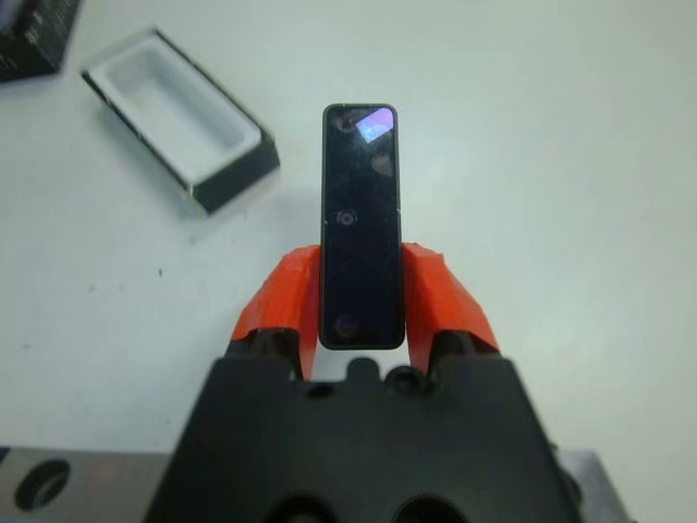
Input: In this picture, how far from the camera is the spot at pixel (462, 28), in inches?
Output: 8.2 in.
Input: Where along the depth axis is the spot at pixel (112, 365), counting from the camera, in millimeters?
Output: 136 mm.
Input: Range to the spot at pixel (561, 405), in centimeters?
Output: 13.6 cm.
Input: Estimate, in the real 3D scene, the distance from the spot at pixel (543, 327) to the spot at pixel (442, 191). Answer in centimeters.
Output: 8.1 cm.
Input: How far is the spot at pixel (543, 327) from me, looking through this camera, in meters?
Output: 0.147 m.
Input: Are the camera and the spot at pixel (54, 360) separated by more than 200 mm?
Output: No.
